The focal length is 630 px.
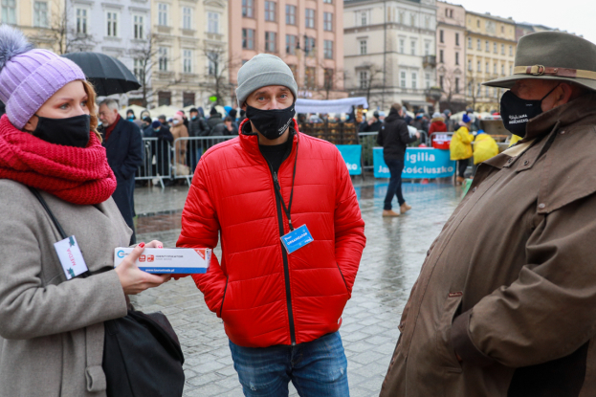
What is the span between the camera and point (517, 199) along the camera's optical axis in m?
2.01

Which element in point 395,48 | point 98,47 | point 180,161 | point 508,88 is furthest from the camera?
point 395,48

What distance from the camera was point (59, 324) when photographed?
5.98ft

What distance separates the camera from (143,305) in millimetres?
6401

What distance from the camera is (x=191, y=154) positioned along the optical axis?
16.7 meters

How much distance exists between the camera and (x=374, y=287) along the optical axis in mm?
7110

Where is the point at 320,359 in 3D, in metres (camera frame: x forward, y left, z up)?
(2.66, -0.09, -0.66)

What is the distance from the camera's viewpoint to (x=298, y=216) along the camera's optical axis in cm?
269

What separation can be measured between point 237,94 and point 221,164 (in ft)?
1.06

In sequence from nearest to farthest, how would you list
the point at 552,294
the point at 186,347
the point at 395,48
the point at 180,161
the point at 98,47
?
the point at 552,294 < the point at 186,347 < the point at 180,161 < the point at 98,47 < the point at 395,48

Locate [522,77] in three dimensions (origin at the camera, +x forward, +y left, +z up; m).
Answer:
(2.17, -0.77, 0.42)

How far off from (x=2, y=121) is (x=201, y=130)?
16079 millimetres

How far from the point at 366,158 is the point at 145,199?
7691 millimetres

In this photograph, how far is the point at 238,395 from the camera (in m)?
4.38

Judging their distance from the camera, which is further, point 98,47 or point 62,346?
point 98,47

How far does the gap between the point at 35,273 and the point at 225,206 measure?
38.9 inches

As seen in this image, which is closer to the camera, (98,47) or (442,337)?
(442,337)

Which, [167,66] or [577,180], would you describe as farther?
[167,66]

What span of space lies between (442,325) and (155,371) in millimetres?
911

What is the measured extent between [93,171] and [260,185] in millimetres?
824

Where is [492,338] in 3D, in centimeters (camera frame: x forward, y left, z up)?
(185, -56, -40)

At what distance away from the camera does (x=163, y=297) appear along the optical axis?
6.79m

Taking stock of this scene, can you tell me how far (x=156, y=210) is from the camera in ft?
42.1
